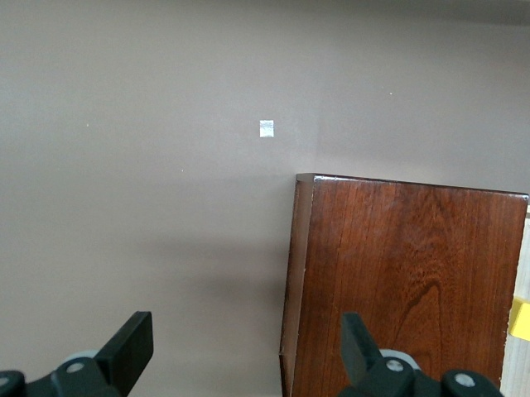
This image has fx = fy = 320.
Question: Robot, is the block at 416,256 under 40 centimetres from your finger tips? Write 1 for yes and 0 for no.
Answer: 1

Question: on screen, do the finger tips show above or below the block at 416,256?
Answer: below

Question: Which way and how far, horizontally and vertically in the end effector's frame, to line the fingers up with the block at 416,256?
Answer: right: 18.6 centimetres / down: 2.1 centimetres

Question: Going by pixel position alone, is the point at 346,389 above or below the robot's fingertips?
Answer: below

